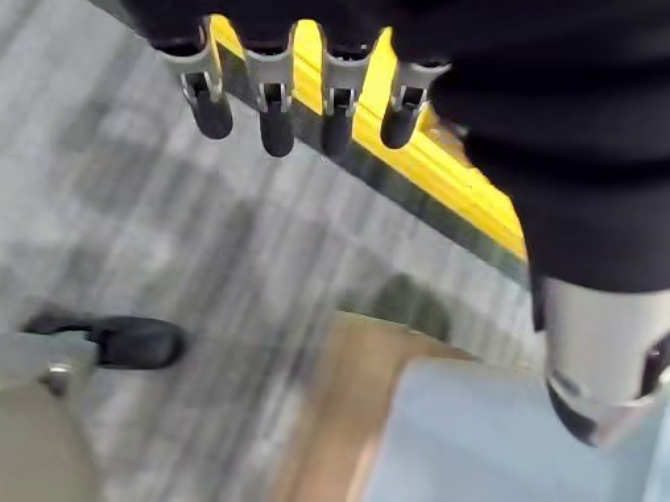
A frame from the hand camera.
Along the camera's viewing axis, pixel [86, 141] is 513 mm out.
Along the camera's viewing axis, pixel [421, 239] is 793 mm out.
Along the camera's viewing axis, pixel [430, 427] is 475 mm out.
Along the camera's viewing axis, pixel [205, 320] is 586 mm out.
